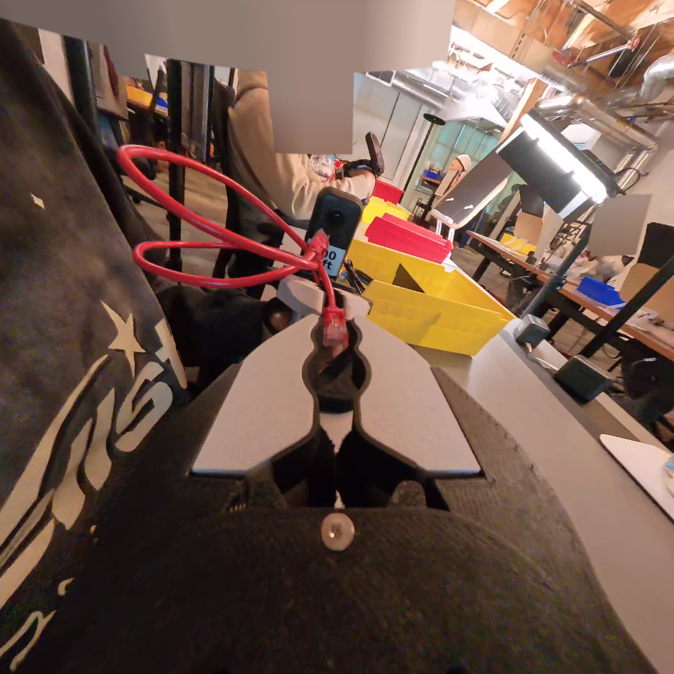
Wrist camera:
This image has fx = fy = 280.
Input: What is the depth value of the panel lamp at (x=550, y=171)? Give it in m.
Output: 0.70
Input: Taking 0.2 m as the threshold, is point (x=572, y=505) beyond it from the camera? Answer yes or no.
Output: Yes
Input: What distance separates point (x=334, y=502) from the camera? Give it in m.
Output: 0.23
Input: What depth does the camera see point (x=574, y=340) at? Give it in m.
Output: 3.05
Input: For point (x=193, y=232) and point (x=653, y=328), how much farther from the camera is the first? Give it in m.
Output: 0.74
